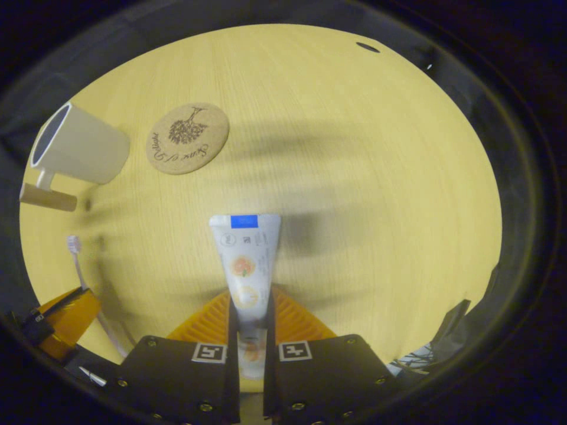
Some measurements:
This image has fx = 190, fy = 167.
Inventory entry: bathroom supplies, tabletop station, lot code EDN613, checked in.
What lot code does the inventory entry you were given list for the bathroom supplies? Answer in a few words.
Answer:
EDN613
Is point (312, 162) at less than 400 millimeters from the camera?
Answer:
Yes
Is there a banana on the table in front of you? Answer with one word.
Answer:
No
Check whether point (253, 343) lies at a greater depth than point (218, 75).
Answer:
No
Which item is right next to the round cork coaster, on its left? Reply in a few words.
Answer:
The white mug
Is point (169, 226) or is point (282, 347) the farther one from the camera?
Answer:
Point (169, 226)
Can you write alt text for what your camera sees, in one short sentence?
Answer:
A gripper holds a white tube over a light wooden table with a mug, a coaster and a toothbrush.
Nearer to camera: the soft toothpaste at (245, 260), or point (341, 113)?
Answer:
The soft toothpaste at (245, 260)
